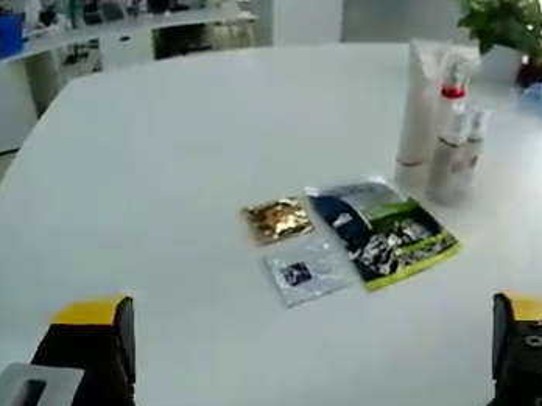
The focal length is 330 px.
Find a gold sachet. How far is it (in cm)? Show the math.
Position in the image: (279, 221)
Opposite edges: (251, 228), (305, 211)
Size in the image = sqrt((305 - 251)^2 + (228 - 211)^2) = 57 px
Physical size ≈ 6.3 cm
Depth = focal length * physical size / size in the image = 330 * 6.3 / 57 = 36.5 cm
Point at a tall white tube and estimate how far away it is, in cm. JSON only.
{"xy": [418, 106], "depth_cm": 36.1}
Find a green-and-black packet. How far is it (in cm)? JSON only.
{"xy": [388, 234], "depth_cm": 33.2}
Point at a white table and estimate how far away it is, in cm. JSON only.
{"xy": [164, 165], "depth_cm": 44.2}
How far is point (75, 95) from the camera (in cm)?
72.8
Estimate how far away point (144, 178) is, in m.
0.412
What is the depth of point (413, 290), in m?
0.273
